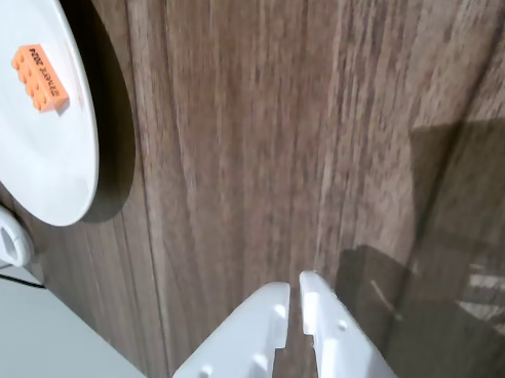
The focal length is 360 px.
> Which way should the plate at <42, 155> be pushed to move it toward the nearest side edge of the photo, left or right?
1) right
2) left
2)
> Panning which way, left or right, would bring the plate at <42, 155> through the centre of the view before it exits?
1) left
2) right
1)
